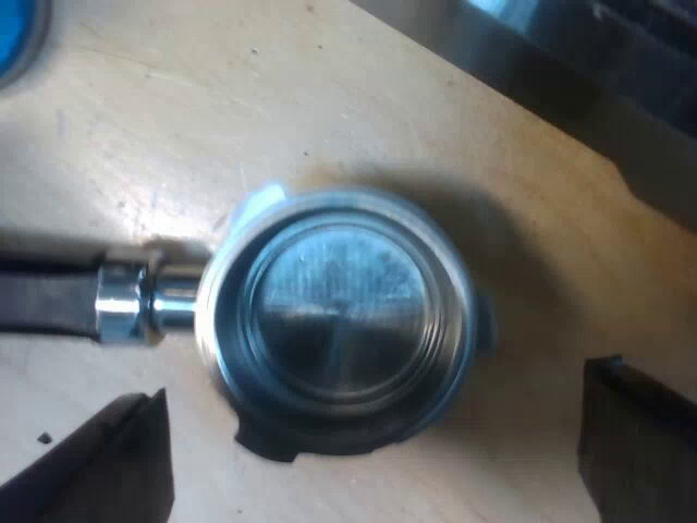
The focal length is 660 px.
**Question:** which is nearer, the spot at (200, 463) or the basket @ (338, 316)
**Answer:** the basket @ (338, 316)

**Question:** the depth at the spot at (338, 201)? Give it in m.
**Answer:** approx. 0.141 m

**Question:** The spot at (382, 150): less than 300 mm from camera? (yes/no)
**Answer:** yes

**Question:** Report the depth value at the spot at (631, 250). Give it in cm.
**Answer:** approx. 16.9 cm

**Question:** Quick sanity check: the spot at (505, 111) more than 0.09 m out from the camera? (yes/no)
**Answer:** yes

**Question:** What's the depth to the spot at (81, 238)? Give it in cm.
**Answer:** approx. 18.5 cm

